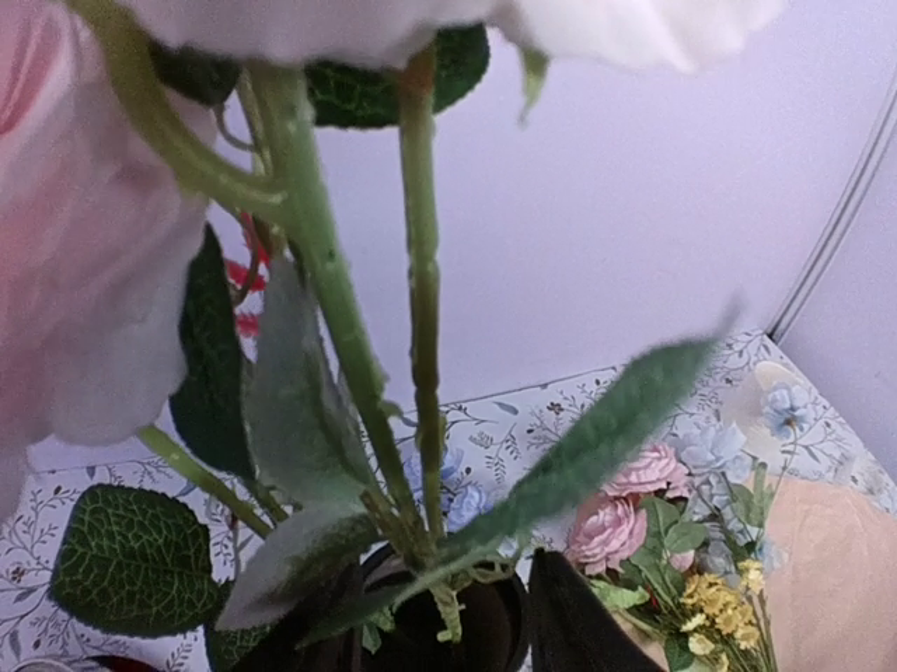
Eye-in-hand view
To guard the vase at (494, 644) against a sideways collision with the green leaf at (132, 573), on which side of the vase at (494, 644) should a bumper go, left or right? Left.
If a crop mistakenly cut the green leaf at (132, 573) out of the photo, which half was kept, left or right? Right.
